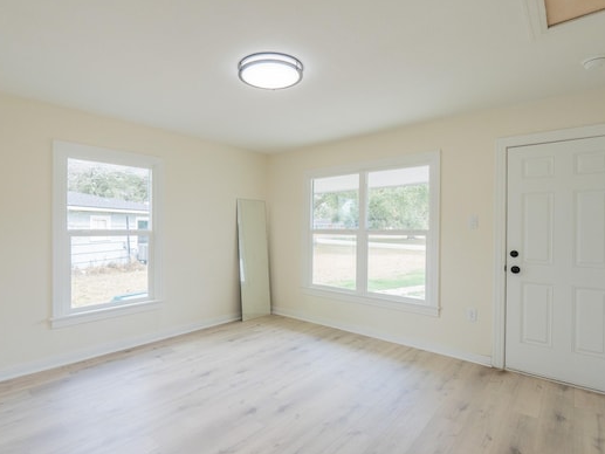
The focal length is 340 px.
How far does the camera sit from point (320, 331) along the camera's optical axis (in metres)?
4.33

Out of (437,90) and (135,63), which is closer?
(135,63)

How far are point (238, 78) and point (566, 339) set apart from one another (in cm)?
351

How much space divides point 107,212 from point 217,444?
8.66 feet

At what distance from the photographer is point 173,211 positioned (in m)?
4.09

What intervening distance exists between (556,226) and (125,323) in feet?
14.3

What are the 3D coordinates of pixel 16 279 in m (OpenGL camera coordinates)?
(-2.57, -0.47, -2.87)

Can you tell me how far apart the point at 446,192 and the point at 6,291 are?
432 cm

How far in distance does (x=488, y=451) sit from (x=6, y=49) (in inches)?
156

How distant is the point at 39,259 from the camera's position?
9.85 ft

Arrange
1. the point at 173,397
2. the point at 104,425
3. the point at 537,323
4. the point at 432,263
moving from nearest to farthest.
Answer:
the point at 104,425
the point at 173,397
the point at 537,323
the point at 432,263

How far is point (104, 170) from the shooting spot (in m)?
3.51

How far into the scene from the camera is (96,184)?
3442mm

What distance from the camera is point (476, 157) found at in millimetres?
3459

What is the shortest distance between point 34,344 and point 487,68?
4432 mm

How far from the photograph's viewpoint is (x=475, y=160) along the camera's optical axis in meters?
3.47

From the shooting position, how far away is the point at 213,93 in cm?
287

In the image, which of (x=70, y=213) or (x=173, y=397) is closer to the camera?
(x=173, y=397)

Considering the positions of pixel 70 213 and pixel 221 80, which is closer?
pixel 221 80

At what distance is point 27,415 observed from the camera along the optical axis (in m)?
2.25

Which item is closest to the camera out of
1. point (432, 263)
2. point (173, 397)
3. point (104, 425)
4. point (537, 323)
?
point (104, 425)

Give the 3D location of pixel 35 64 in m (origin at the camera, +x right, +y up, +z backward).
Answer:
(-1.93, 1.17, -2.32)

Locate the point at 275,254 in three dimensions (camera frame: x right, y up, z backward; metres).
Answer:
(-0.43, -0.43, -5.23)
